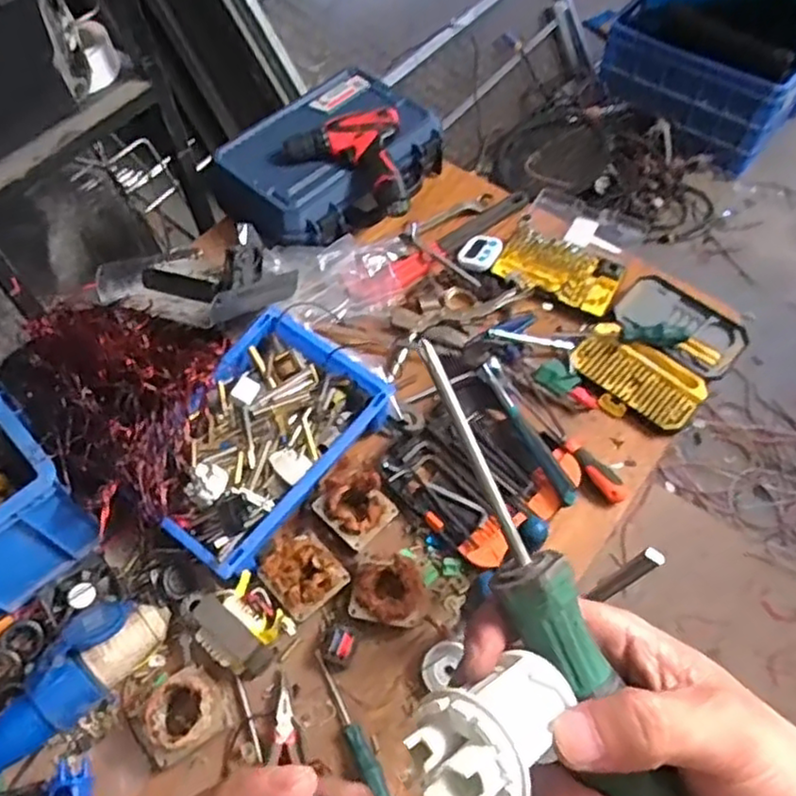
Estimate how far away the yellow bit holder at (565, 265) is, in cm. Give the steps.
Edge pixels: (503, 247), (616, 294)
Real size ≈ 19.2 cm
Apparent size = √((616 - 503)² + (294 - 247)²) = 122 px
Focal length ≈ 670 px
Distance = focal length × real size / apparent size = 670 × 19.2 / 122 = 105.4 cm
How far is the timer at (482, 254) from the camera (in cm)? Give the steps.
Edge pixels: (457, 253), (501, 253)
Real size ≈ 7.0 cm
Apparent size = 501 - 457 = 44 px
Distance = focal length × real size / apparent size = 670 × 7.0 / 44 = 106.6 cm
